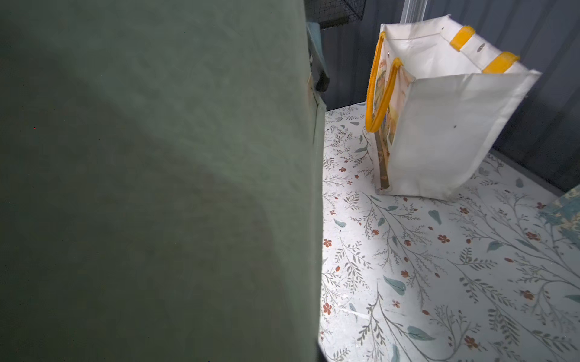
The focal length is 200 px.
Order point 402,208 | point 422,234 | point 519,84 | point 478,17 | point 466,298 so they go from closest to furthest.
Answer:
point 519,84 → point 466,298 → point 422,234 → point 402,208 → point 478,17

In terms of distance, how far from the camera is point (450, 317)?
0.937ft

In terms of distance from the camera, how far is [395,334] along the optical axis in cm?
28.2

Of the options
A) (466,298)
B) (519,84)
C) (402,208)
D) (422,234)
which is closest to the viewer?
(519,84)

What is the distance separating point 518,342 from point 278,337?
1.273ft

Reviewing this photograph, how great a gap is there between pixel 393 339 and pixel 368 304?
47 mm

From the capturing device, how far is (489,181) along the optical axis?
0.43 meters

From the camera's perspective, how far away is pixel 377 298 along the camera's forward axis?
1.036ft

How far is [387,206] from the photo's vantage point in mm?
426

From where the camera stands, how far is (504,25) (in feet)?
1.43

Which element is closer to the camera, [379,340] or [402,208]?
[379,340]

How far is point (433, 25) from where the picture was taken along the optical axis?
0.47m

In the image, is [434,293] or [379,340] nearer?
[379,340]

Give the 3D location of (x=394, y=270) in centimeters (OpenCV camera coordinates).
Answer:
(18.9, 14.6, 33.9)

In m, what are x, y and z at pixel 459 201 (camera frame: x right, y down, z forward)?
(0.359, 0.045, 0.408)

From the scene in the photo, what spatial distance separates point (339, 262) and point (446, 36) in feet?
1.67

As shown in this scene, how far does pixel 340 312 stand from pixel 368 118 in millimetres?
400

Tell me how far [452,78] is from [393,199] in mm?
229

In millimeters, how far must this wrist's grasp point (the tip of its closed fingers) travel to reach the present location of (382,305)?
293

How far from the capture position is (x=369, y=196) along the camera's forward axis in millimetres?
449

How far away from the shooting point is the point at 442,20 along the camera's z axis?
0.46 m

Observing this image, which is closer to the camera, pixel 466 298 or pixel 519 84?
pixel 519 84

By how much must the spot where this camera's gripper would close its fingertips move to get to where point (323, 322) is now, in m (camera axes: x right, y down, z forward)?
(0.063, 0.154, 0.210)

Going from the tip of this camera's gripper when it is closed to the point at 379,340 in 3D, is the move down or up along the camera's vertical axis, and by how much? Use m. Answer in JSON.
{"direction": "down", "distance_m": 0.160}

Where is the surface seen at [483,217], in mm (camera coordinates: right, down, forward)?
(374, 69, 375)

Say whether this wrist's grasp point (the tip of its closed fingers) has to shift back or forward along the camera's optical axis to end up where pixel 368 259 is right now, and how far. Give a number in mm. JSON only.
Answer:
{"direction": "forward", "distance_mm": 263}

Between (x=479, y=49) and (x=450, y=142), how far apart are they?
0.560ft
